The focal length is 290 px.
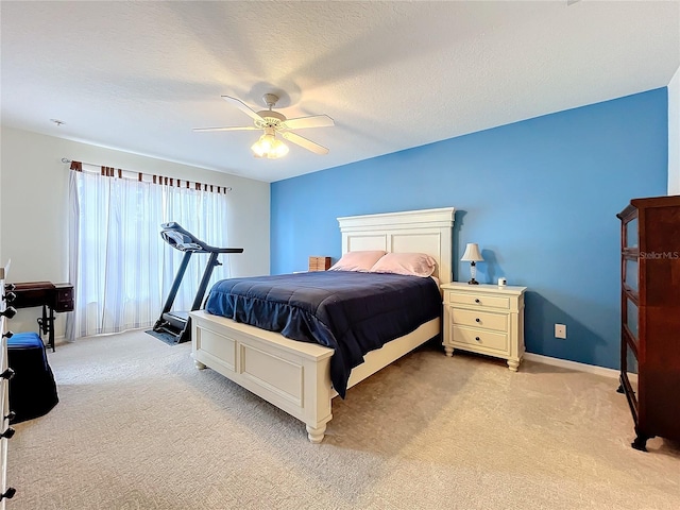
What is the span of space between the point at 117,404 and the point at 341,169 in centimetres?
385

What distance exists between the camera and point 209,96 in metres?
2.45

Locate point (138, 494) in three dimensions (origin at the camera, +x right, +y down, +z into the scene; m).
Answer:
(-0.92, 1.10, 1.33)

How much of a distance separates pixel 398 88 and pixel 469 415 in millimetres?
2493

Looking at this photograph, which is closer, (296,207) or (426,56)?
(426,56)

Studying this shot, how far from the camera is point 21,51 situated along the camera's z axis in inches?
75.0

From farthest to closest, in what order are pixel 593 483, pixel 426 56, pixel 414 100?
1. pixel 414 100
2. pixel 426 56
3. pixel 593 483

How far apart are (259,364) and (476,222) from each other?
2.71m

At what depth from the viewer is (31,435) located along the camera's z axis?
1724 mm

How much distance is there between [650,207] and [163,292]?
16.6ft

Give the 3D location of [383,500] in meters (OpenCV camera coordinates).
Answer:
(0.19, 1.09, 1.29)

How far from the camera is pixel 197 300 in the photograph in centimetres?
360

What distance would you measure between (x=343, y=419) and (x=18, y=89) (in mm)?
3620

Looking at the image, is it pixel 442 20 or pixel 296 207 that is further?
pixel 296 207

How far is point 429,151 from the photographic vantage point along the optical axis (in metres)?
3.64

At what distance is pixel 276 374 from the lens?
192 cm

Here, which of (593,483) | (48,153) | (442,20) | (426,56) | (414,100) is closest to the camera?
(593,483)

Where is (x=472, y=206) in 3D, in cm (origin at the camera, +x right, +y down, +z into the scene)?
(151, -55, 332)

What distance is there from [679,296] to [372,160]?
3387mm

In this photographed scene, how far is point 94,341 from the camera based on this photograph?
344 centimetres

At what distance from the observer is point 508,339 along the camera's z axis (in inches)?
105

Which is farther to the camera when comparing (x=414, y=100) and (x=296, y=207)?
(x=296, y=207)

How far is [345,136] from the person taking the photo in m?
3.39
